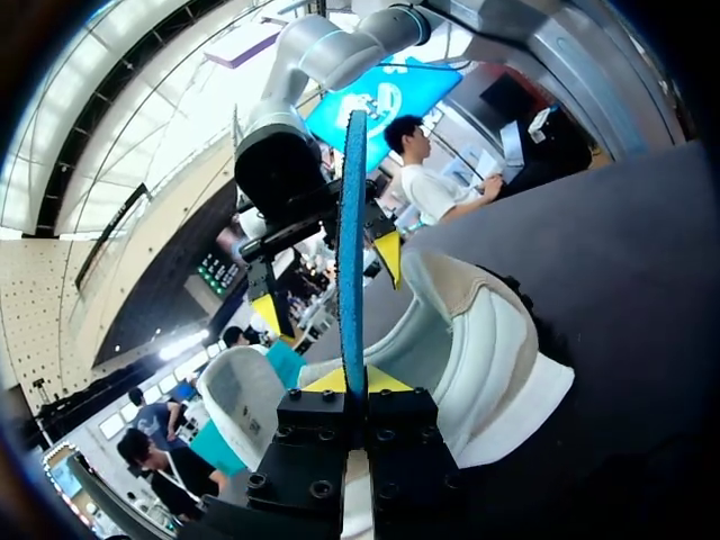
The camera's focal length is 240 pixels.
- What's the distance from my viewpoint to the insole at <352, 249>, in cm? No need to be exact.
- about 8 centimetres
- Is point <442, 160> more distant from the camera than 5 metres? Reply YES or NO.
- NO
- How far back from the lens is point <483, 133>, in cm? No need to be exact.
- about 131 centimetres
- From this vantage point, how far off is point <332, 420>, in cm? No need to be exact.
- about 7 centimetres
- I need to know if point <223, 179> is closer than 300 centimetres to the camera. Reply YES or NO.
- NO
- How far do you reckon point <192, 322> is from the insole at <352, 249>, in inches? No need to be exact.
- about 285 inches
